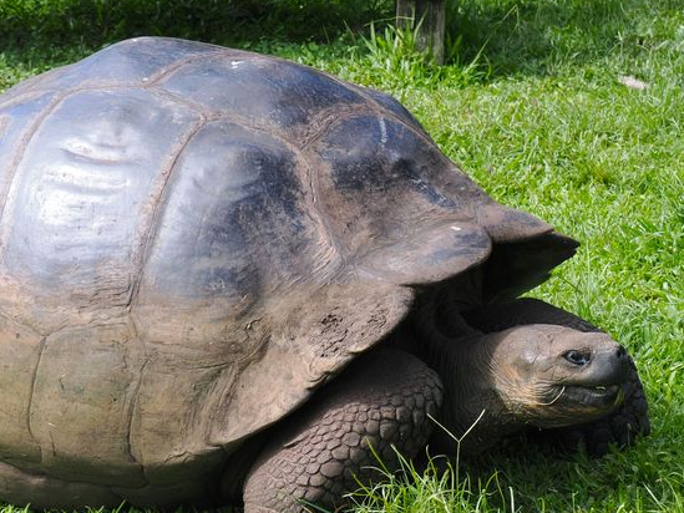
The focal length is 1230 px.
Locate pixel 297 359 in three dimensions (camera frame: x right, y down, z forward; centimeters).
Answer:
(-11, 25, 300)

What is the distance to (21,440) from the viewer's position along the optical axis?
3.21m

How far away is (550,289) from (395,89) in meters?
2.27

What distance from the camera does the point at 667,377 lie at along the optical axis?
3.95 meters

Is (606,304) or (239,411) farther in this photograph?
(606,304)

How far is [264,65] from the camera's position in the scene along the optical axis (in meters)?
3.56

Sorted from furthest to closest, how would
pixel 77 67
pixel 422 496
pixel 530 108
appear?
1. pixel 530 108
2. pixel 77 67
3. pixel 422 496

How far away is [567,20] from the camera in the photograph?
7.32 m

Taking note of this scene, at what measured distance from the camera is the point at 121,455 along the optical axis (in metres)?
3.13

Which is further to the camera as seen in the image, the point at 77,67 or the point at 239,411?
the point at 77,67

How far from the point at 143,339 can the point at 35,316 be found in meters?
0.31

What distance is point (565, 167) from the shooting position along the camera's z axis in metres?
5.59

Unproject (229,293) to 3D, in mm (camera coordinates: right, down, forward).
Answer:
(-279, 91, 3055)

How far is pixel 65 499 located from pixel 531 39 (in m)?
4.57

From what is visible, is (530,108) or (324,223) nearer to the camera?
(324,223)

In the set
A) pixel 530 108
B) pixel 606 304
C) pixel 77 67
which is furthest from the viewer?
pixel 530 108

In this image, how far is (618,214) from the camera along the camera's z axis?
5.07 m

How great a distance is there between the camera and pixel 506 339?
10.6ft

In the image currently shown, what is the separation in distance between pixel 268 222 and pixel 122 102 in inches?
22.4

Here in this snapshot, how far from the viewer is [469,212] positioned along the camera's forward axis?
346cm

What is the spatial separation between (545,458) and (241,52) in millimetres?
1501

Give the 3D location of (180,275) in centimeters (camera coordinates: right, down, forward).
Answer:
(-41, 5, 307)

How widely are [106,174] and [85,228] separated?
0.52 ft
